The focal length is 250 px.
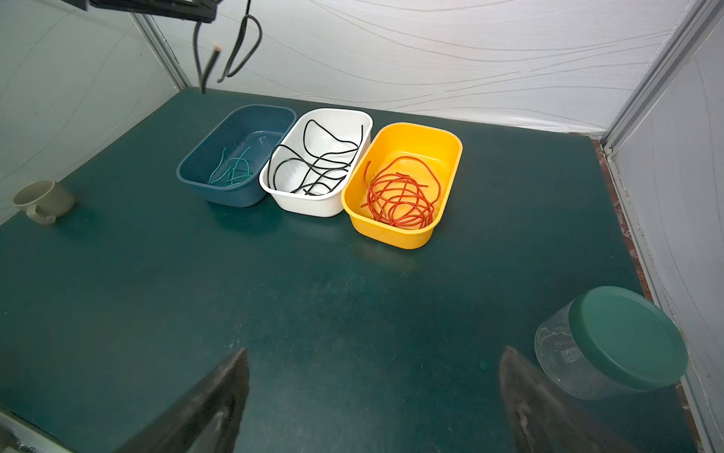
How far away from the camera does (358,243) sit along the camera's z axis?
1.416 ft

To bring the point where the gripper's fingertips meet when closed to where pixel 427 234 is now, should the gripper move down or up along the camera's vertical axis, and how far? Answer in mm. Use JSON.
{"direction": "up", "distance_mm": 28}

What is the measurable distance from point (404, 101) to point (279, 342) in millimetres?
581

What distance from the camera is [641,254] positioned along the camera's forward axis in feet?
1.361

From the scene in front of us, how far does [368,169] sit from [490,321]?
1.008 ft

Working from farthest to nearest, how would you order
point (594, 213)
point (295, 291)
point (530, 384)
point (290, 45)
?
point (290, 45) → point (594, 213) → point (295, 291) → point (530, 384)

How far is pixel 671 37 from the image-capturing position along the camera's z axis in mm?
435

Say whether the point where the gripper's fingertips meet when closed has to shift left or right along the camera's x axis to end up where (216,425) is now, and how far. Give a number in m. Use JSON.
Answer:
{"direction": "left", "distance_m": 0.048}

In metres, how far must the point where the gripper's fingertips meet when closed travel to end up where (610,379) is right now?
0.260

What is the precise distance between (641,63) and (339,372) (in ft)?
2.374

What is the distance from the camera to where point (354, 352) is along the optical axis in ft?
1.094

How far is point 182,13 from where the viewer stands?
0.204 m

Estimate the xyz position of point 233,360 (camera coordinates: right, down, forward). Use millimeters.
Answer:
(-48, 45, 86)

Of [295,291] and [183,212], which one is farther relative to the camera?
[183,212]

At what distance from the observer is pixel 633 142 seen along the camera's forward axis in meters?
0.521

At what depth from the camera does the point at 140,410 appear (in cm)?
31.0

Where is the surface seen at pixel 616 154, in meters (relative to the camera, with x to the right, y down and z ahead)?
(0.532, -0.132, 0.561)

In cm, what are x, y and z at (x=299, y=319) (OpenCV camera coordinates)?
(-10.7, 13.4, 36.2)

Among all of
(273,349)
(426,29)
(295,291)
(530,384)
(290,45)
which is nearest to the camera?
(530,384)

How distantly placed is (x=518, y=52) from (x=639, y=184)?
335 millimetres

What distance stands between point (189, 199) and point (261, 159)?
0.527 ft

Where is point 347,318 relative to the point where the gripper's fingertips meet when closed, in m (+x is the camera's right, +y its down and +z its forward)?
(-0.037, 0.082, 0.265)

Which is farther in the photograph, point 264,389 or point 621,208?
point 621,208

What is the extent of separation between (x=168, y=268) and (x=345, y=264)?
0.978ft

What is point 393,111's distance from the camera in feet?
2.277

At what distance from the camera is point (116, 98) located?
67.1cm

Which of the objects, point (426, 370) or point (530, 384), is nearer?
point (530, 384)
